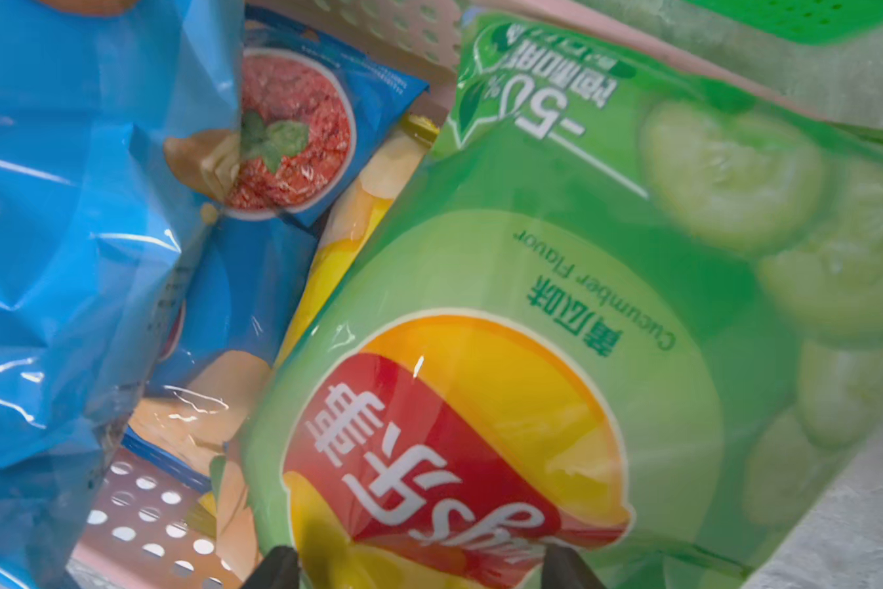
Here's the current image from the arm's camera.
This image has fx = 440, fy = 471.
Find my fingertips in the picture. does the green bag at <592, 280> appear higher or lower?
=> The green bag at <592, 280> is higher in the picture.
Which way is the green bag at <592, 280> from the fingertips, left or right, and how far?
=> Roughly 3.7 centimeters to the right for the green bag at <592, 280>.
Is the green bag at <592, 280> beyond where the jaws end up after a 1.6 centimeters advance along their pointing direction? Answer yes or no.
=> yes
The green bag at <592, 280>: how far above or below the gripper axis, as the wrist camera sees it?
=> I'd say 5.1 centimeters up.
